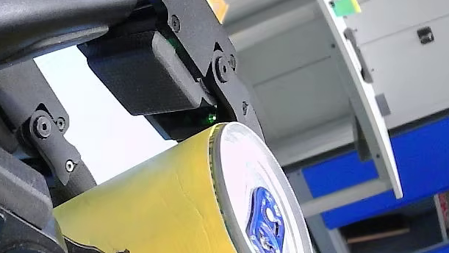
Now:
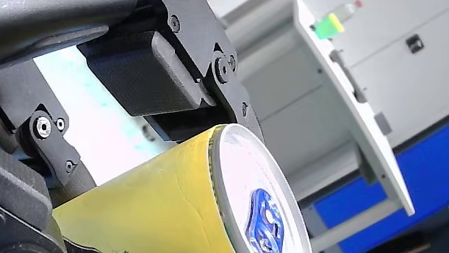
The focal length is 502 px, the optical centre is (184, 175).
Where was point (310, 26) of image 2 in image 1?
[329, 2]
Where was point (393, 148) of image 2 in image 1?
[389, 130]
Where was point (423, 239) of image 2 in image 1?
[404, 223]
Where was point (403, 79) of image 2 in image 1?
[408, 66]
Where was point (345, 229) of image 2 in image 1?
[333, 200]
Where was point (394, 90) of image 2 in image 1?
[399, 75]
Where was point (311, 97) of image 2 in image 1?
[316, 66]
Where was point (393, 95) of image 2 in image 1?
[397, 80]
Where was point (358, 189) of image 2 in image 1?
[348, 162]
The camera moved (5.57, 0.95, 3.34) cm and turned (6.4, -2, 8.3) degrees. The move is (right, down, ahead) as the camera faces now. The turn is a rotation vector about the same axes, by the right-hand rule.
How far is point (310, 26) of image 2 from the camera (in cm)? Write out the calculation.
Same point in image 1: (329, 2)
Lens distortion: too large to triangulate
Depth ≈ 163.6 cm
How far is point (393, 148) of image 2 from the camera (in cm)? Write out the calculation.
Same point in image 1: (389, 130)
Lens distortion: too large to triangulate
Depth ≈ 241.7 cm
